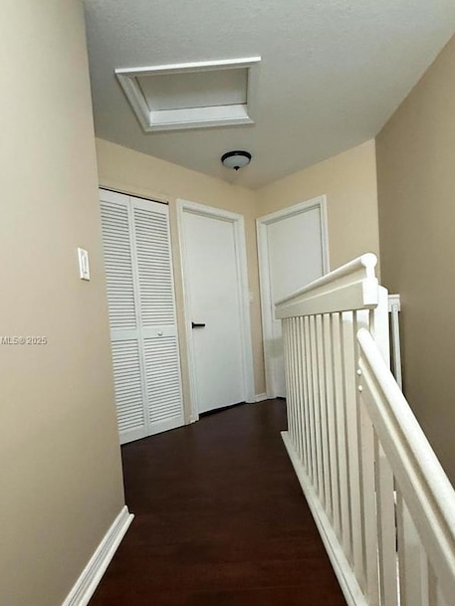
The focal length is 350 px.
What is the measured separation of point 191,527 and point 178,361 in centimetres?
166

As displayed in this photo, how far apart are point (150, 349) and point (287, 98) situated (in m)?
1.98

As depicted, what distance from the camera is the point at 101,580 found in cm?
110

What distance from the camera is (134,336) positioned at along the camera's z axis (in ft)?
8.79

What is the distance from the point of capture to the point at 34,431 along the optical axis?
92cm

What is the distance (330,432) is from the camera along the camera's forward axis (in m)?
1.20

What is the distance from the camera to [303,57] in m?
2.00

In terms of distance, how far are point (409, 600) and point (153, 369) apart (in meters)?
2.34

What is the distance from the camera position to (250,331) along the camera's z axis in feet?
11.7

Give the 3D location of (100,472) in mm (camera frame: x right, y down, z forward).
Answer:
(-490, 657, 1285)

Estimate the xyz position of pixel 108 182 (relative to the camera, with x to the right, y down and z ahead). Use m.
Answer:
(-0.86, -0.85, 2.66)

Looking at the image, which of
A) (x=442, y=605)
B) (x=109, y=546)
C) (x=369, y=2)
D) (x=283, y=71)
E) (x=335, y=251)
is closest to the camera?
(x=442, y=605)

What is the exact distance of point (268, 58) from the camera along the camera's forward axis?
1991 mm

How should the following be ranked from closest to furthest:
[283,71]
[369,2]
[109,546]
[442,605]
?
1. [442,605]
2. [109,546]
3. [369,2]
4. [283,71]

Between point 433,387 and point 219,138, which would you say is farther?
point 219,138

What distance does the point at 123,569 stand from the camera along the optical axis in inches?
45.4

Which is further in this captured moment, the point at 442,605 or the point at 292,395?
the point at 292,395

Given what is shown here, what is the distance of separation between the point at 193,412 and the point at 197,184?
204cm

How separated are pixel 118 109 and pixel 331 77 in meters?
1.29

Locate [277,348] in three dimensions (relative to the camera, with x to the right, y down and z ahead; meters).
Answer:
(0.53, 0.51, 3.66)

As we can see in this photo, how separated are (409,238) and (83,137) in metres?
2.03

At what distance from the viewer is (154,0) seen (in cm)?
164

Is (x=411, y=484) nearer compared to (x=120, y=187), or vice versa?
(x=411, y=484)
